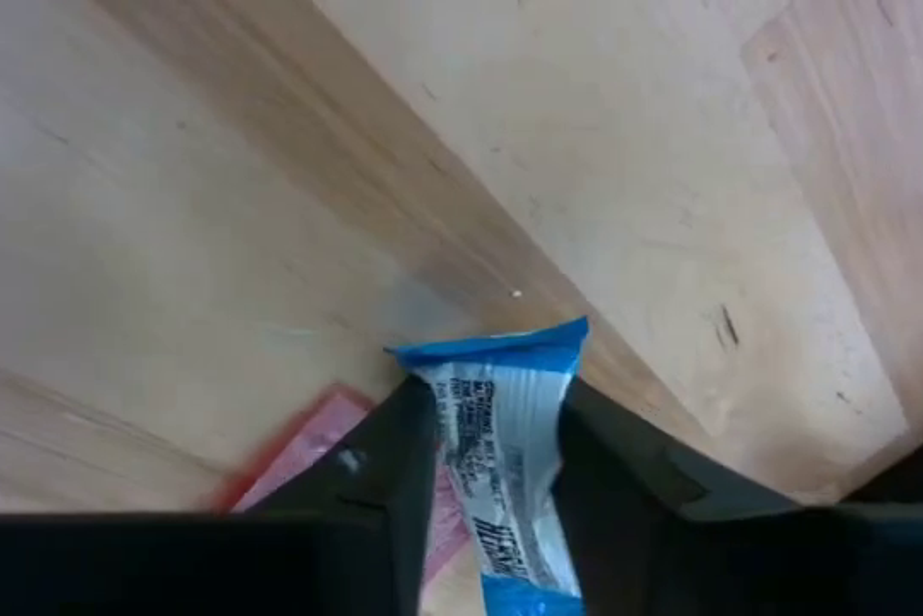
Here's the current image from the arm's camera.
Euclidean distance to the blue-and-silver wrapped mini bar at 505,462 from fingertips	0.016 m
